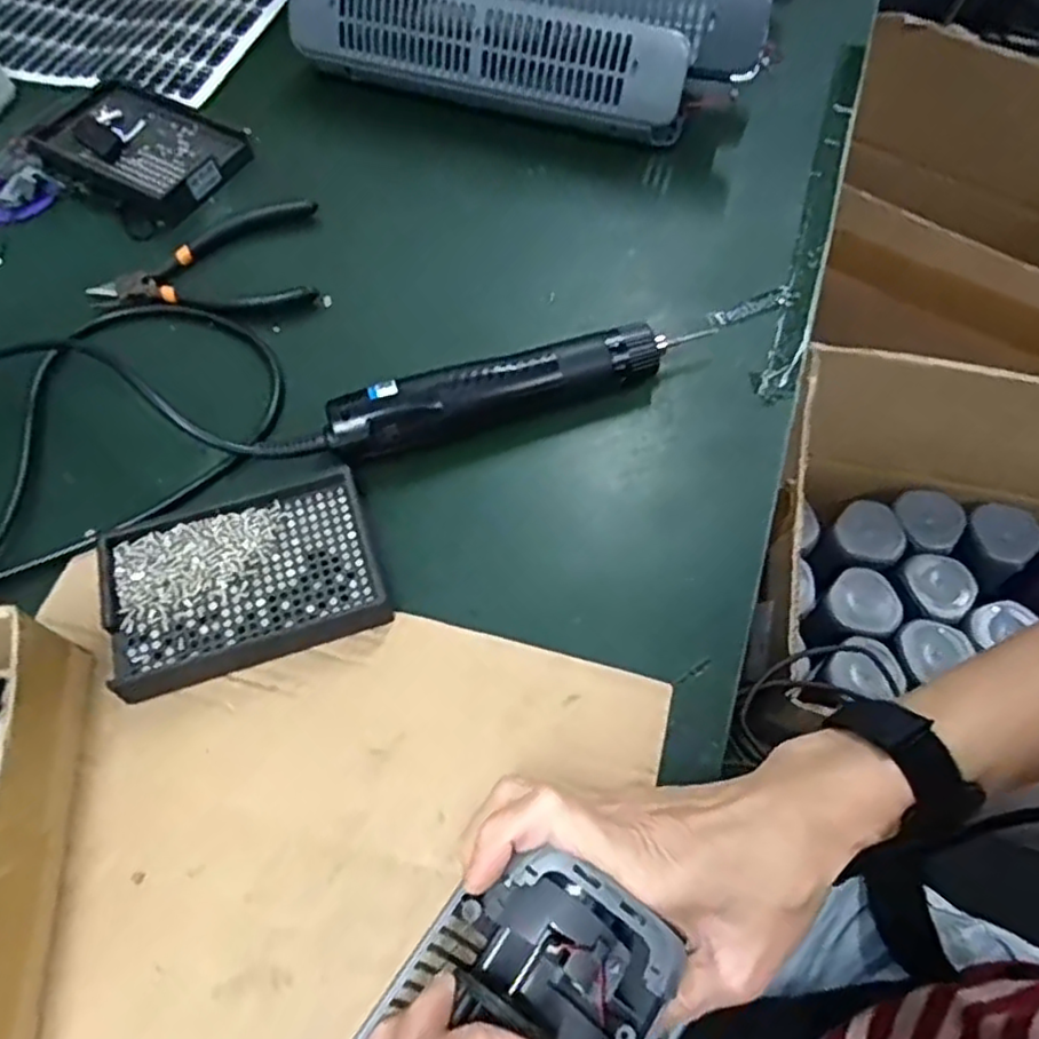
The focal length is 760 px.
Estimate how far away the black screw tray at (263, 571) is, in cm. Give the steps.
Edges: (102, 625), (372, 541)
Real size parallel to the image plane: about 14.8 cm
Apparent size = sqrt((372 - 102)^2 + (625 - 541)^2) = 283 px
Distance from the camera = focal length * real size / apparent size = 760 * 14.8 / 283 = 39.7 cm
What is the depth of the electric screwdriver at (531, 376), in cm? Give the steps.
Edges: (325, 423), (788, 305)
Real size parallel to the image plane: about 28.7 cm
Apparent size = sqrt((788 - 325)^2 + (423 - 305)^2) = 478 px
Distance from the camera = focal length * real size / apparent size = 760 * 28.7 / 478 = 45.6 cm
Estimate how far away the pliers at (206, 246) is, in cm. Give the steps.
Edges: (85, 294), (318, 205)
Real size parallel to the image plane: about 16.8 cm
Apparent size = sqrt((318 - 85)^2 + (294 - 205)^2) = 249 px
Distance from the camera = focal length * real size / apparent size = 760 * 16.8 / 249 = 51.3 cm
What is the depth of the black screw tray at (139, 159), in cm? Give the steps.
Edges: (28, 138), (251, 157)
Real size parallel to the image plane: about 16.5 cm
Apparent size = sqrt((251 - 28)^2 + (157 - 138)^2) = 224 px
Distance from the camera = focal length * real size / apparent size = 760 * 16.5 / 224 = 56.0 cm
